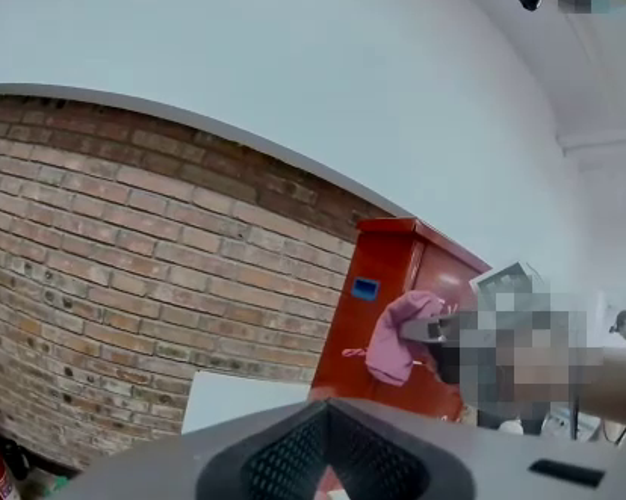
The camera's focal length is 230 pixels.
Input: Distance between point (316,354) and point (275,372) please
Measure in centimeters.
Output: Around 15.6 cm.
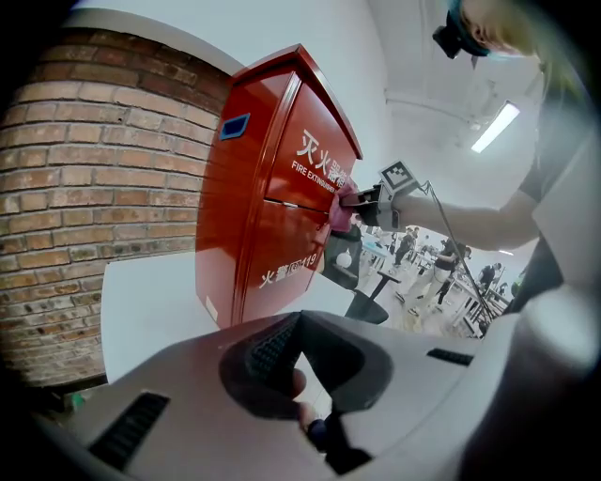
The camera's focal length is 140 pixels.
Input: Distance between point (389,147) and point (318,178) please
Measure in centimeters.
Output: Around 311.6 cm.
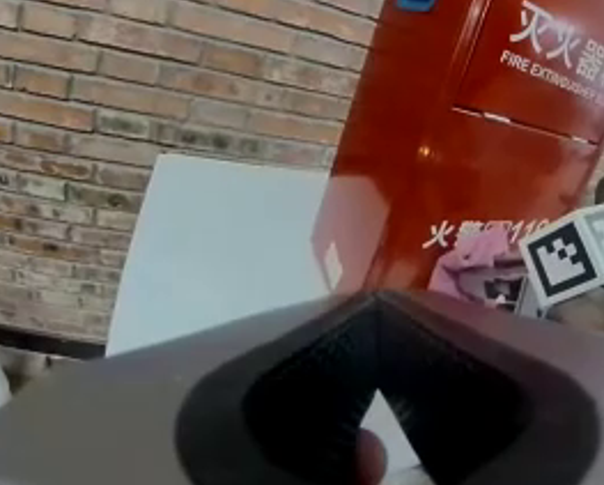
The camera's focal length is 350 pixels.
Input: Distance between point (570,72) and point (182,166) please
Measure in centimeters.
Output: Around 66.6 cm.
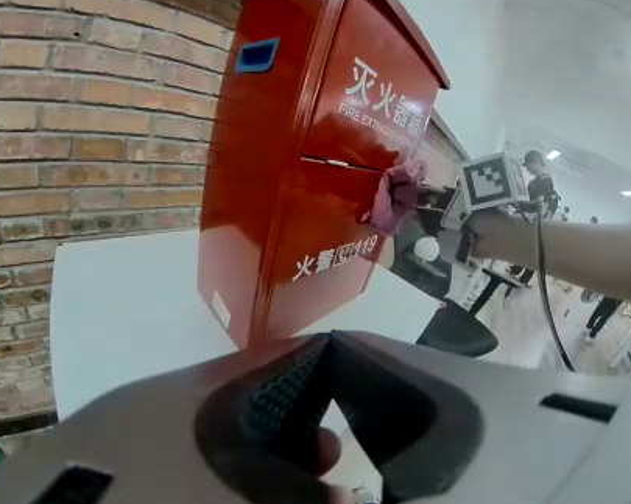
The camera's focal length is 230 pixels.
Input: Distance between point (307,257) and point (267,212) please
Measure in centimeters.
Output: Around 9.8 cm.
